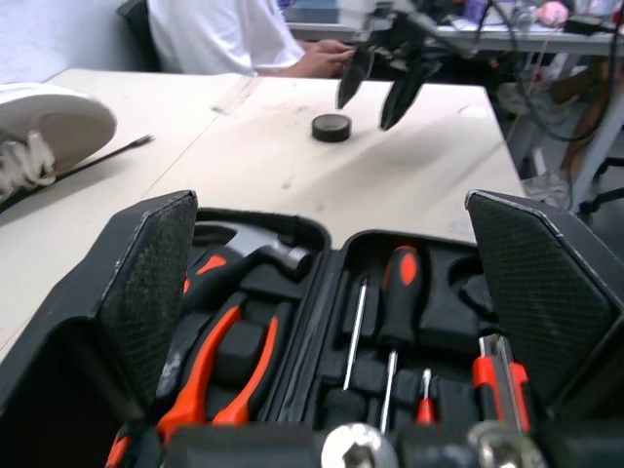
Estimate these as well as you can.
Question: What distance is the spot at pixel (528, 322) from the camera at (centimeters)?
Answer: 7.3

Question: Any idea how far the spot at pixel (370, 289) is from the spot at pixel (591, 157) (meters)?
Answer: 1.187

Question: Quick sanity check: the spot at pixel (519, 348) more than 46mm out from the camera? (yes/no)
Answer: Yes.

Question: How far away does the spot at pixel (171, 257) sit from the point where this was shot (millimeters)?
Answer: 79

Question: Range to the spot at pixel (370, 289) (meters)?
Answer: 0.266

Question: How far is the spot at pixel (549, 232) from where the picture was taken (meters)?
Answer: 0.068

